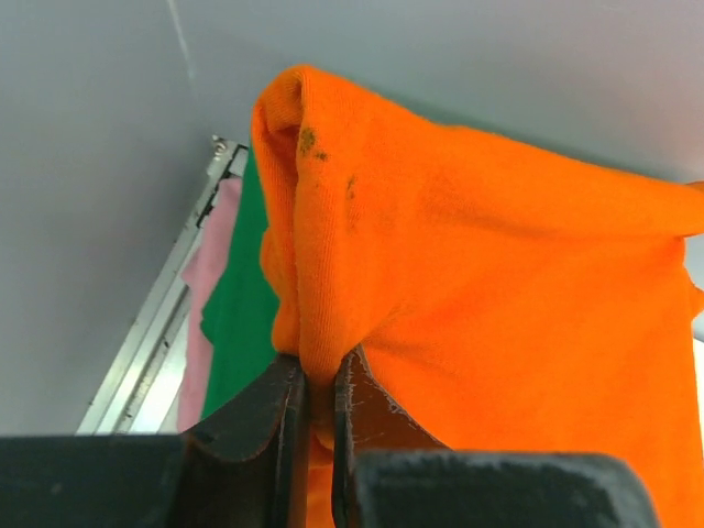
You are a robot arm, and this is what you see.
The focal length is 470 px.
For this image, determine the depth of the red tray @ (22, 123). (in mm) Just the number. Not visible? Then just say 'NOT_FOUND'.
NOT_FOUND
Give a pixel on an orange t-shirt, and its distance along the optical axis in mm. Not visible? Then just say 'NOT_FOUND'.
(495, 286), 169 millimetres
